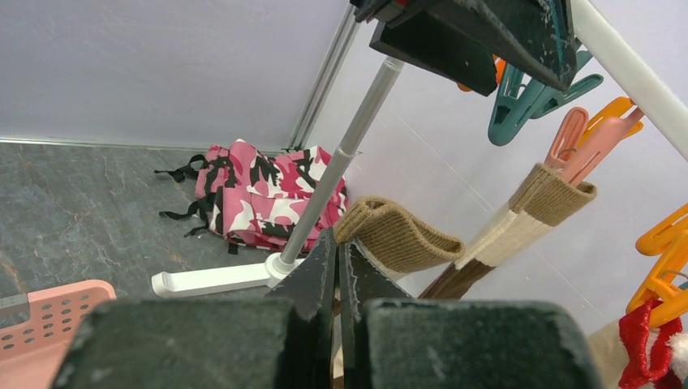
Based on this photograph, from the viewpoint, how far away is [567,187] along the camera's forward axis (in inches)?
7.16

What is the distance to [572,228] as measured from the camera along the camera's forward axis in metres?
0.481

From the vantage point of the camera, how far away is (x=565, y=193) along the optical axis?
0.184 meters

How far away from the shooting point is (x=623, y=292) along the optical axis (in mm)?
440

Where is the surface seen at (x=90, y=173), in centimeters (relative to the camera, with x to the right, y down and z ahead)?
(-40.9, -3.7, 56.4)

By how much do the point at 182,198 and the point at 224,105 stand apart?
266 mm

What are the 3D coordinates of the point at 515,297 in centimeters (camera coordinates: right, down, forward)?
(26.8, 15.7, 54.0)

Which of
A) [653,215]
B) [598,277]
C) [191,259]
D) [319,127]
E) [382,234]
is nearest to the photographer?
[382,234]

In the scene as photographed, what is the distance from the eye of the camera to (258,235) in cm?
57.7

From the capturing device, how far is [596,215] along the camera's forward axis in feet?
1.509

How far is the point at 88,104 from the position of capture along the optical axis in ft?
2.089

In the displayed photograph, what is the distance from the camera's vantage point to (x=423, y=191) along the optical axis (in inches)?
26.10

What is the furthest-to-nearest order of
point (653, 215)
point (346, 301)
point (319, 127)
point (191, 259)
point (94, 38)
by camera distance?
point (319, 127) > point (94, 38) > point (191, 259) > point (653, 215) > point (346, 301)

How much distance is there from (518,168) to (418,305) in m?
0.567

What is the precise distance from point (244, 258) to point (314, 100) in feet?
1.523

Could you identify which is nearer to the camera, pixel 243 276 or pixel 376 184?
pixel 243 276

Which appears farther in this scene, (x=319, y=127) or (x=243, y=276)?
(x=319, y=127)

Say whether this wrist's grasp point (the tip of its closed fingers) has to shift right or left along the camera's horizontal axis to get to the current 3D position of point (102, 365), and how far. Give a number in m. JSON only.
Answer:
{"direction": "left", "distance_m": 0.019}

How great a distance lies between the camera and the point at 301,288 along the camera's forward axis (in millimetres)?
82

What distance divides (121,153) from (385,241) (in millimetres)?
657

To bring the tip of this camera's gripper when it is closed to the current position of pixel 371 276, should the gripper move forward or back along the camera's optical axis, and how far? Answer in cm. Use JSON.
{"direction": "back", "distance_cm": 5.8}

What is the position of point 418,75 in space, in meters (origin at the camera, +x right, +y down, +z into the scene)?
(0.144, -0.228, 0.664)

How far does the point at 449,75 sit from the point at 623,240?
15.61 inches

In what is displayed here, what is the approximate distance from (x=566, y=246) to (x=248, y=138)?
704 millimetres

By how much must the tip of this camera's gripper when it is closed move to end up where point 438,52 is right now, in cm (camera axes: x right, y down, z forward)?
(5.7, -9.9, 5.0)

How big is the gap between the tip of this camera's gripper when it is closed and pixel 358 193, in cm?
64.8
